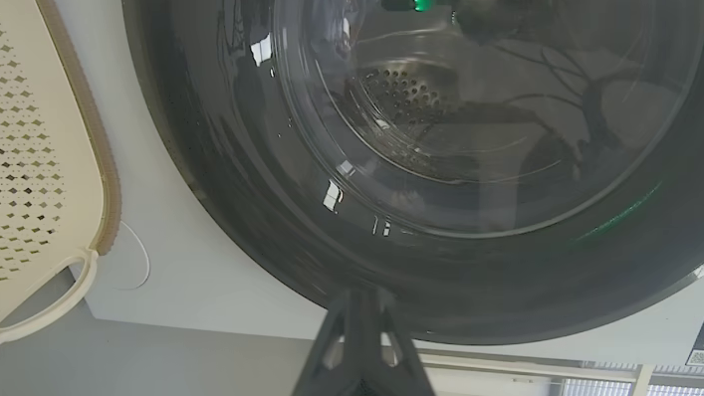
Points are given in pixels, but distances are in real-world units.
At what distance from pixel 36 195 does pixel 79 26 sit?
0.14 metres

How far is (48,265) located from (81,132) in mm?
102

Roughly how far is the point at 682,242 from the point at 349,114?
245 mm

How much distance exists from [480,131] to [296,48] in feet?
0.47

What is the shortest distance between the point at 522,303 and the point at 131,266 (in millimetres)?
353

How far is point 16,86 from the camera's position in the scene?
363mm

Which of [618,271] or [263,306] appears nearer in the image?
[618,271]

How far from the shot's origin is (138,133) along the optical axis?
1.272 ft

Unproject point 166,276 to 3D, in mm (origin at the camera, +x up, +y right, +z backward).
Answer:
(-74, -174, -464)

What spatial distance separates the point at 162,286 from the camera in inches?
18.63

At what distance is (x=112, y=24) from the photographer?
34.5 cm

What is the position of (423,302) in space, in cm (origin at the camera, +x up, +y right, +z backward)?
(-8.1, 5.6, -36.9)

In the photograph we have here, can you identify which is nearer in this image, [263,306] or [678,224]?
[678,224]

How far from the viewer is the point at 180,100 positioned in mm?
322

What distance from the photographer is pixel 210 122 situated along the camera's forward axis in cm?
33.1

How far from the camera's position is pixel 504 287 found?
0.35 meters

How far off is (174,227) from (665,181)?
1.255ft

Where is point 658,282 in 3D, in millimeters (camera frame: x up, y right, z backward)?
(-57, 209, -317)

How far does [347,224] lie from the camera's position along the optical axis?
37.0cm

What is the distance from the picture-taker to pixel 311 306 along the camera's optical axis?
44.9 centimetres
